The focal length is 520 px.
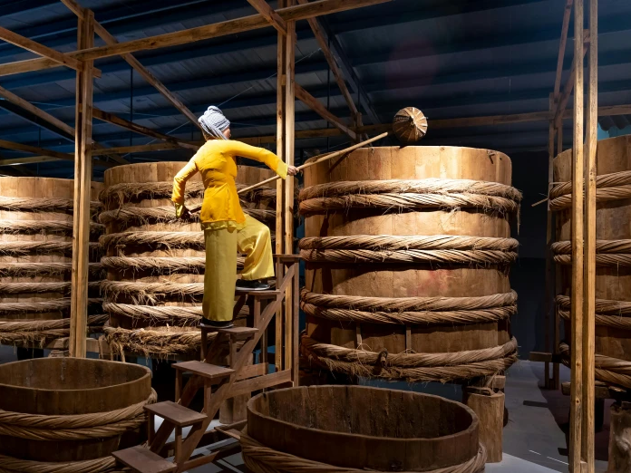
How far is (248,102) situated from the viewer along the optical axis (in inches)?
316

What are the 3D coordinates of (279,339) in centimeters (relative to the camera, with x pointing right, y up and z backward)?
(-30, -85, -430)

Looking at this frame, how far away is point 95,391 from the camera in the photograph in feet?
10.7

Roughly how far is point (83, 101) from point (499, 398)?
478 centimetres

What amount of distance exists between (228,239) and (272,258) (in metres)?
0.51

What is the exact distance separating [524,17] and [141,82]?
5.44 m

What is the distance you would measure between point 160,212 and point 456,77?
172 inches

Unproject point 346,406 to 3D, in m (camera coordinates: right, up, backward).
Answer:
(0.20, -1.06, -3.21)

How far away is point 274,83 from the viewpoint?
734cm

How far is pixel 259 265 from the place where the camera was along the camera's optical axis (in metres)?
3.93

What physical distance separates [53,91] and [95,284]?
4.14m

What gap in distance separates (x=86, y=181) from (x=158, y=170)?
1.00m

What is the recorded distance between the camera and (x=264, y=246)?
3.94 meters

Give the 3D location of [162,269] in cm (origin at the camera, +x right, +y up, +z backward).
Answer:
(-138, -30, -470)

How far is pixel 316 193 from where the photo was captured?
14.0 ft

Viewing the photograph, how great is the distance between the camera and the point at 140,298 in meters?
4.72

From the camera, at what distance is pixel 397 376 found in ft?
12.5

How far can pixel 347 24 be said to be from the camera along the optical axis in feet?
19.8

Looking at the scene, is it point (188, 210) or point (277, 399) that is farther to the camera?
point (188, 210)

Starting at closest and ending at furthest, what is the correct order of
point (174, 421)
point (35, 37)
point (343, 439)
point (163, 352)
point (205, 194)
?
1. point (343, 439)
2. point (174, 421)
3. point (205, 194)
4. point (163, 352)
5. point (35, 37)

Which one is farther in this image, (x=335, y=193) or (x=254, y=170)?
(x=254, y=170)

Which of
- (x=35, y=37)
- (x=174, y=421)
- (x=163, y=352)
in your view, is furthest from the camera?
(x=35, y=37)

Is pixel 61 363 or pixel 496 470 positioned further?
pixel 61 363
